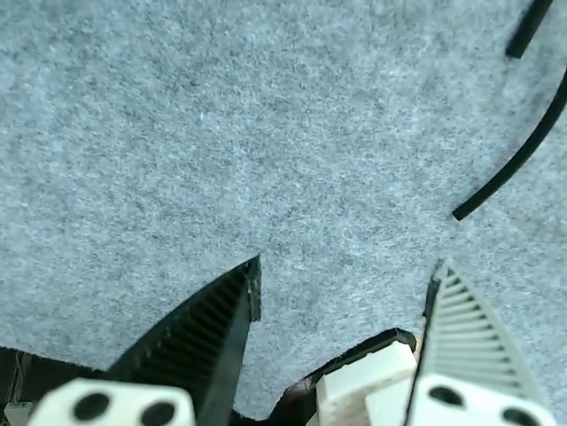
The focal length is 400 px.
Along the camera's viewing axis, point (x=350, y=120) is 15.4 cm out.
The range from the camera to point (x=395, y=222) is 17.8 cm.
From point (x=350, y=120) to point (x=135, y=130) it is 8.2 cm.
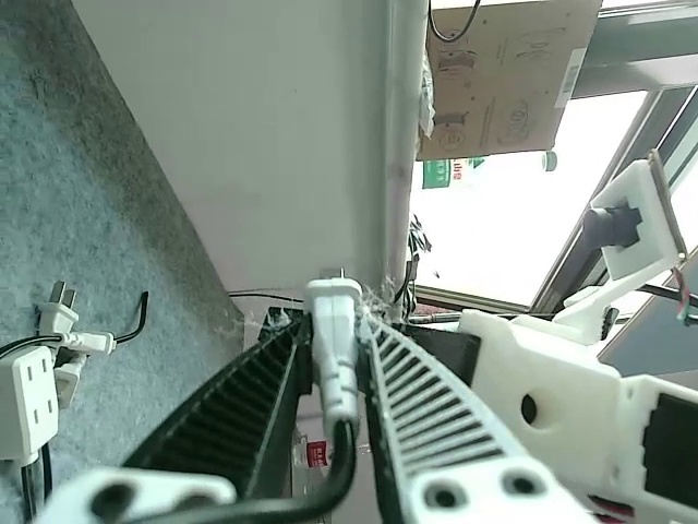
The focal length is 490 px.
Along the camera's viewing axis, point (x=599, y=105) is 135.8 cm out.
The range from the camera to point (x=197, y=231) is 63.2 cm.
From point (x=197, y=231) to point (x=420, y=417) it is 58.3 cm.
